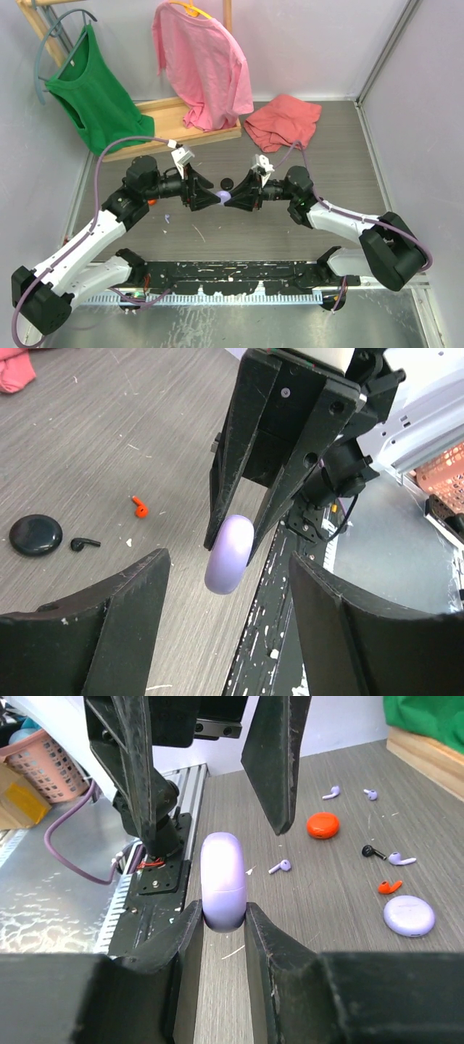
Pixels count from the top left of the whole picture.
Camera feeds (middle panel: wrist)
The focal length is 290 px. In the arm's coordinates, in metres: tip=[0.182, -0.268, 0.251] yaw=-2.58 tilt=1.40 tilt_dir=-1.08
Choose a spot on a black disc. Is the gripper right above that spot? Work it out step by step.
Black disc: at (35, 534)
Spot straight below the gripper: (224, 558)
Offset right in the image ≈ -0.132 m
Offset up in the image ≈ 0.075 m
Image right, in the arm's axes = (cos(yaw), sin(yaw)) = (cos(-2.58), sin(-2.58)) = (-0.846, -0.533)
Image up, in the arm's axes = (-sin(yaw), cos(yaw)) = (0.533, -0.846)
Move = offset right × image right + offset up × image up = -0.132 × (-0.846, -0.533) + 0.075 × (0.533, -0.846) = (0.152, 0.007) m
New position = tip + move = (0.182, -0.268) + (0.152, 0.007) = (0.334, -0.261) m
Length of the move = √(0.152² + 0.007²) = 0.152 m
Lined up (within 0.02 m)? 0.152 ≥ 0.02, so no
